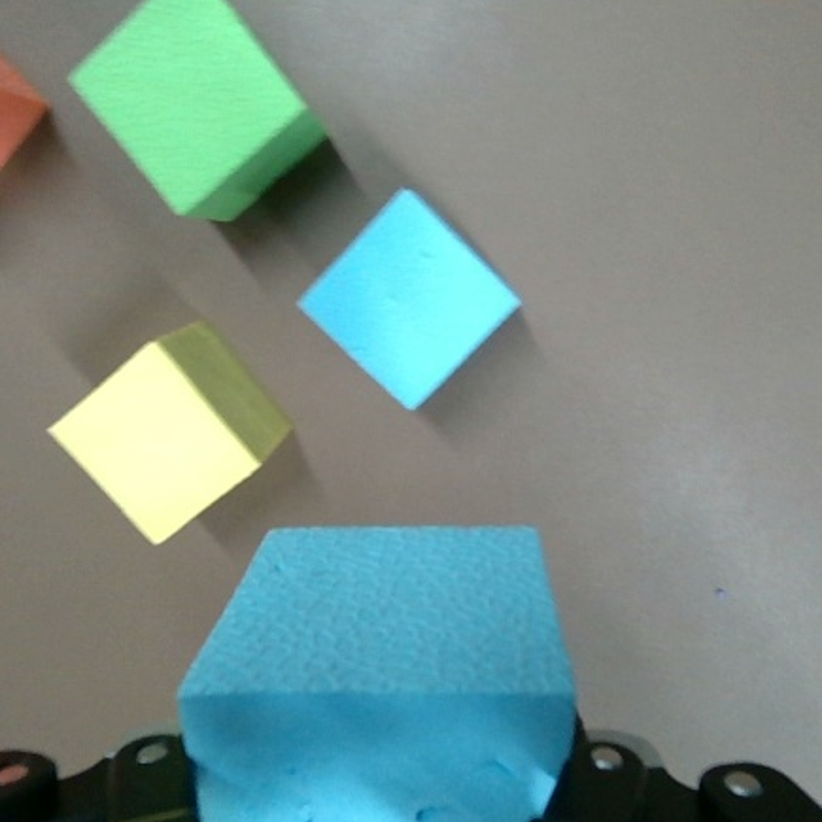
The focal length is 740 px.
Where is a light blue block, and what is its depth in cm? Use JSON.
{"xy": [411, 303], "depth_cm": 27.2}
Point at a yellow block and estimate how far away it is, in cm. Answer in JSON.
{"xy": [180, 426], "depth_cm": 29.0}
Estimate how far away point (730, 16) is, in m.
0.295
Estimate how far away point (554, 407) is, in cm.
34.2
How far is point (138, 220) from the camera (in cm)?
32.7
